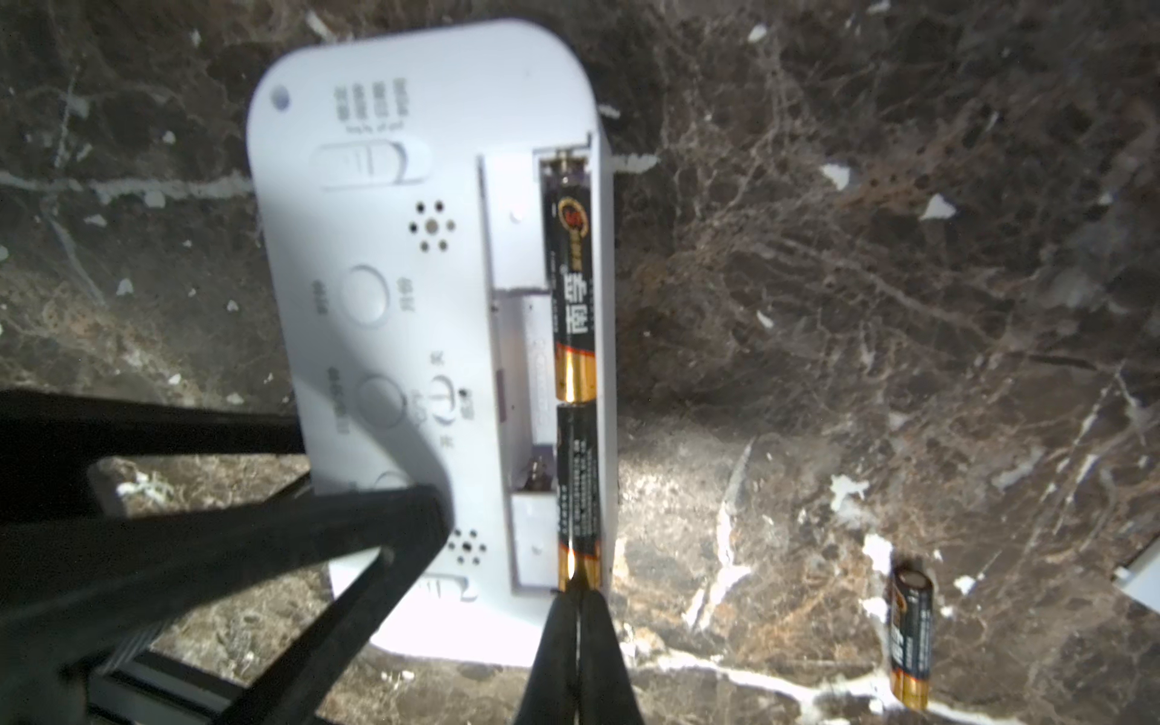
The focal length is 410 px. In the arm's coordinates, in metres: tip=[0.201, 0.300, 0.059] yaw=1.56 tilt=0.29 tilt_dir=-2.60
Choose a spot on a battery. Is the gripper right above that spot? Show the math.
Battery: pixel (577, 472)
Where the gripper would land: (599, 494)
Error right in the picture ≈ -0.001 m
Error up in the picture ≈ 0.030 m
Picture right, in the arm's axes = (cos(yaw), sin(yaw)) = (cos(1.56), sin(1.56)) = (0.011, 1.000)
Picture up, in the arm's axes = (-sin(yaw), cos(yaw)) = (-1.000, 0.011)
Move = error right × picture right + error up × picture up = -0.001 × (0.011, 1.000) + 0.030 × (-1.000, 0.011) = (-0.030, -0.001) m
New position = tip + move = (0.201, 0.300) + (-0.030, -0.001) = (0.171, 0.299) m
Length of the move = √((-0.030)² + (-0.001)²) = 0.030 m
Lined up (within 0.02 m)? 0.030 ≥ 0.02, so no
